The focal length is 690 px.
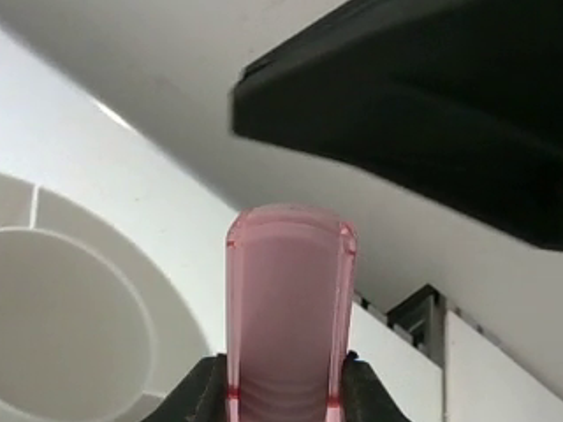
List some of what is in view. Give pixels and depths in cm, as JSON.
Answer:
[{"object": "highlighter", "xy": [289, 331], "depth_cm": 13.9}]

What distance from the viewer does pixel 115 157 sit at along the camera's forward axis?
444mm

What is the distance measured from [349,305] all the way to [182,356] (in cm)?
12.2

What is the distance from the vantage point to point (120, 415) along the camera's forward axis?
185 millimetres

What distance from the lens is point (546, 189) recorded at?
0.15 meters

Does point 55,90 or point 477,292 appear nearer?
point 55,90

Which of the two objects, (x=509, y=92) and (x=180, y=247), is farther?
(x=180, y=247)

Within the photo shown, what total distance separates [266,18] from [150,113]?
11.6 cm

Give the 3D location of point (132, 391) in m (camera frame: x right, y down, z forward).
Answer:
(-0.043, 0.052, 0.197)

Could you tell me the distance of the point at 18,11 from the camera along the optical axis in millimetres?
514

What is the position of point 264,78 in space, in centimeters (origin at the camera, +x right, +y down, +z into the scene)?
(-0.3, -2.8, 15.0)

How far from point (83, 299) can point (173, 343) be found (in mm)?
46

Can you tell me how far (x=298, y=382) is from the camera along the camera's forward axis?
0.463 feet

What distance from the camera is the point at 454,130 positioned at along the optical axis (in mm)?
145

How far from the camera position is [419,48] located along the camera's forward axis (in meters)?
0.13

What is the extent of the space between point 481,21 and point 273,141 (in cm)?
5.3

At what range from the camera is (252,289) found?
13.8 centimetres

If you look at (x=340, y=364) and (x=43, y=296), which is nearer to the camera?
(x=340, y=364)
